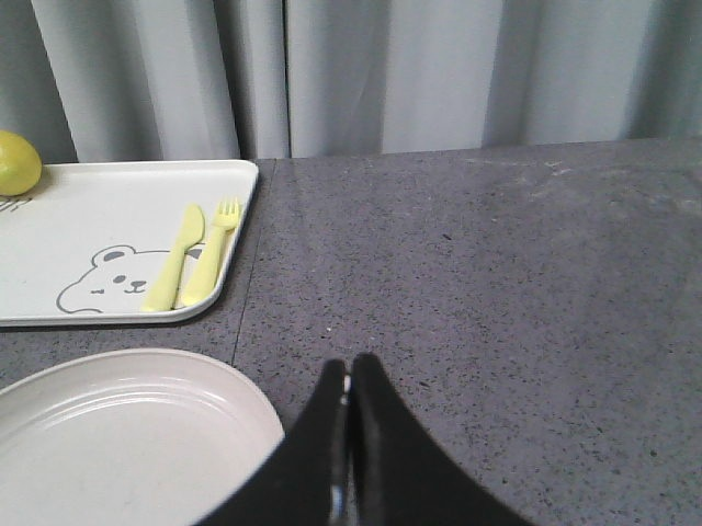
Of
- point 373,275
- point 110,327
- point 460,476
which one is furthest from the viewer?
point 373,275

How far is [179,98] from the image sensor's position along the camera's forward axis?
2.002 feet

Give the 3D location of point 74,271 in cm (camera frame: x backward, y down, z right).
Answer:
(-45.3, 1.7, -22.8)

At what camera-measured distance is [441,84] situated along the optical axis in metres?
0.62

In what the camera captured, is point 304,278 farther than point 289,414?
Yes

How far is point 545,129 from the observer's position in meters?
0.67

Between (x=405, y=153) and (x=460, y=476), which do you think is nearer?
(x=460, y=476)

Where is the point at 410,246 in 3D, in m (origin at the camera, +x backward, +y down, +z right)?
(-0.474, -0.004, 0.055)

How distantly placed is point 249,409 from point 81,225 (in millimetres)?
310

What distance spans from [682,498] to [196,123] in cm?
55.7

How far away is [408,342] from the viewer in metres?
0.37

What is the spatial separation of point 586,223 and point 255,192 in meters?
0.33

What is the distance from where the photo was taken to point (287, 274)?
1.456ft

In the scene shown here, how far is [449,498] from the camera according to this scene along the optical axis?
0.07 m

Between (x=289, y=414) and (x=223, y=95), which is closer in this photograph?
(x=289, y=414)

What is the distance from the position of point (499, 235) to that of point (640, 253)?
11.3 cm

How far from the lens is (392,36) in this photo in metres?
0.60

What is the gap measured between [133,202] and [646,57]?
1.912 feet

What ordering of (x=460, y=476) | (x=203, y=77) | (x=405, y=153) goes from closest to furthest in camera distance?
(x=460, y=476) → (x=203, y=77) → (x=405, y=153)

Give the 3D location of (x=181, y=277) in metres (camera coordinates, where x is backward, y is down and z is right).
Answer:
(-0.435, 0.022, -0.134)

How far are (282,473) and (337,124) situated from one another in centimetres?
59.7

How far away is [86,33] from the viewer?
22.87 inches

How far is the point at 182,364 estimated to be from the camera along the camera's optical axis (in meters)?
0.33
